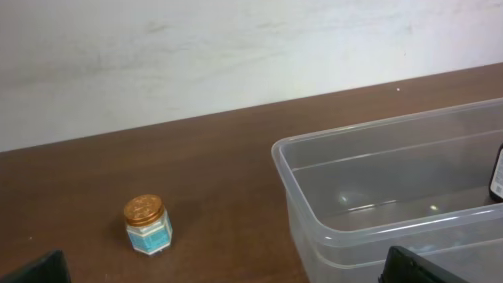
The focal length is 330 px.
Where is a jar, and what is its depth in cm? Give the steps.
Pixel: (149, 228)
Edges: (138, 196), (157, 252)
Size in pixels = √((157 - 138)² + (252 - 196)²) = 59 px
Actual size ≈ 6.0 cm
Depth = focal length × actual size / size in pixels = 330 × 6.0 / 59 = 33.6 cm
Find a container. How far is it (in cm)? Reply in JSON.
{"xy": [384, 178], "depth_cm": 33.3}
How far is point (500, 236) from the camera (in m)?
0.208
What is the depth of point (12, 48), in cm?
52.8
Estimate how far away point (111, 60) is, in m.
0.556
